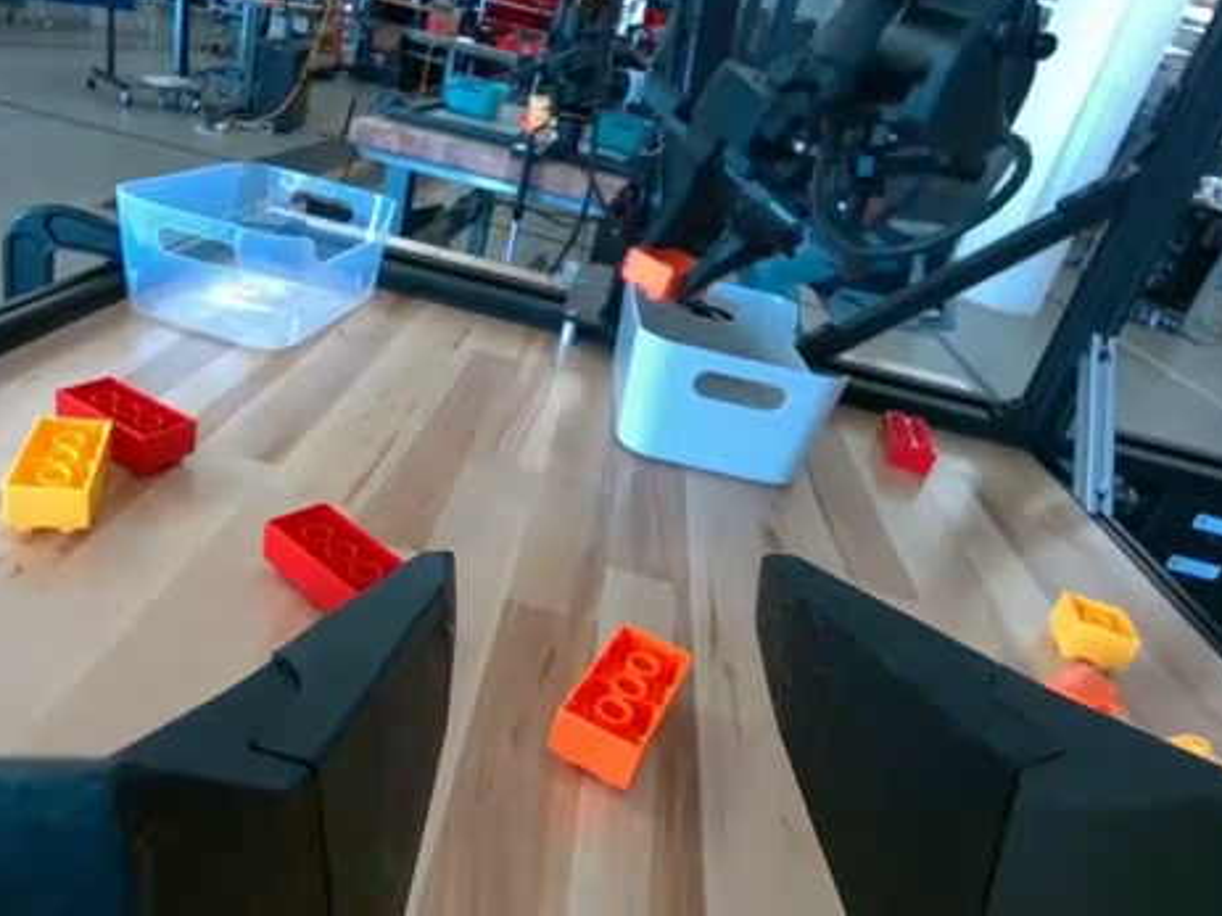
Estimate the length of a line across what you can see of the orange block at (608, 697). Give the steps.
Real size ≈ 3.3 cm
Edge pixels: (578, 682), (658, 723)
Size in the image = √((658 − 578)² + (723 − 682)²) = 90 px
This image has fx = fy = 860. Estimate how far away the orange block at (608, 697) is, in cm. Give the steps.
Distance from the camera = focal length × real size ÷ size in the image = 860 × 3.3 ÷ 90 = 31.5 cm
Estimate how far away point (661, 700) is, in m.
0.325
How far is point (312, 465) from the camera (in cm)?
45.5
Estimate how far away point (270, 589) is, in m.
0.356
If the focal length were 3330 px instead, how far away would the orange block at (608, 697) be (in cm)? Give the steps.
Distance from the camera = focal length × real size ÷ size in the image = 3330 × 3.3 ÷ 90 = 122.1 cm
